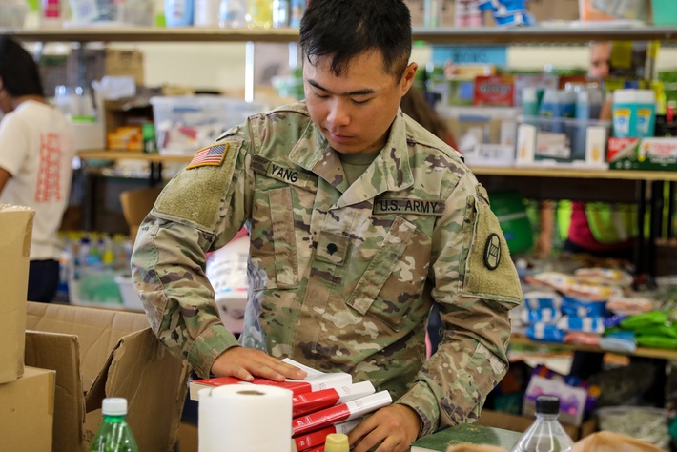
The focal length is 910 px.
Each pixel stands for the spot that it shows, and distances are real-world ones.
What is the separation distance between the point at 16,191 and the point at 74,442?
2529 mm

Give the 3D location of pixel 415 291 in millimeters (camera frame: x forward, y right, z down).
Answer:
(2041, 171, 146)

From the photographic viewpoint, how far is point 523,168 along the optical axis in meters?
3.91

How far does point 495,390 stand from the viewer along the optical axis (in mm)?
4215

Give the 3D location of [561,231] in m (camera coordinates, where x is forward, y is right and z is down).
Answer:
(6.58, 1.60, 0.04)

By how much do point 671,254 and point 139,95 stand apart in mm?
2836

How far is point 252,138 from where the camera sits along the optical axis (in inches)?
81.1

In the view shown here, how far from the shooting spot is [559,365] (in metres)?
7.56

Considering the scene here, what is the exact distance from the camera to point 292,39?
4.12m

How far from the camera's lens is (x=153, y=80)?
10834mm

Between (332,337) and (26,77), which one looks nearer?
(332,337)

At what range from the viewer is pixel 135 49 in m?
5.41

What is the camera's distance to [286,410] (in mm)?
1276

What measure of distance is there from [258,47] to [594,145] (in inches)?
270

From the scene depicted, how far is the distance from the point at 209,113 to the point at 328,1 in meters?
2.61

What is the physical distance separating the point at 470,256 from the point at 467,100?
91.9 inches

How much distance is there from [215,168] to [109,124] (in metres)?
2.92

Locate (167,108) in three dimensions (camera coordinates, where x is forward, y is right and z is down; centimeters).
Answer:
(444, -83, -57)

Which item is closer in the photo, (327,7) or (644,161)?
(327,7)

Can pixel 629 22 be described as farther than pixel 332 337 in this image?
Yes

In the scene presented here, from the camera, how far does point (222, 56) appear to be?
12032mm
